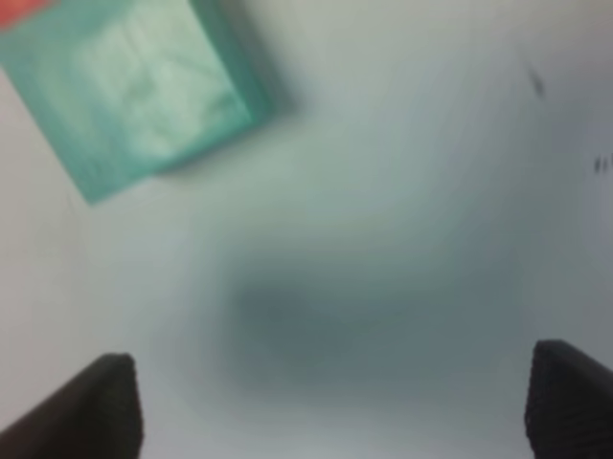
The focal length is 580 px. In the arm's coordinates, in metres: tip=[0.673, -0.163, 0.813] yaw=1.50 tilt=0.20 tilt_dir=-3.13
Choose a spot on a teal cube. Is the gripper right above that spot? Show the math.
Teal cube: at (134, 85)
Spot straight below the gripper: (316, 325)
Error right in the picture ~ -0.041 m
Error up in the picture ~ 0.058 m
Picture right, in the arm's axes = (cos(yaw), sin(yaw)) = (cos(1.50), sin(1.50)) = (0.071, 0.997)
Picture up, in the arm's axes = (-sin(yaw), cos(yaw)) = (-0.997, 0.071)
Move = error right * picture right + error up * picture up = -0.041 * (0.071, 0.997) + 0.058 * (-0.997, 0.071) = (-0.061, -0.037) m
New position = tip + move = (0.673, -0.163) + (-0.061, -0.037) = (0.612, -0.200) m
Length of the move = sqrt((-0.061)**2 + (-0.037)**2) = 0.071 m
Lined up (within 0.02 m)? 0.071 >= 0.02, so no
